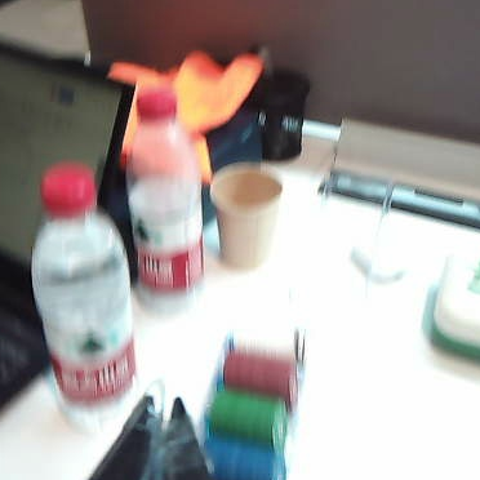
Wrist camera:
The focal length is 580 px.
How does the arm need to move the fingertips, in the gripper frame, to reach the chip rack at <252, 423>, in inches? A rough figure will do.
right by 1 / down by 11 / forward by 9
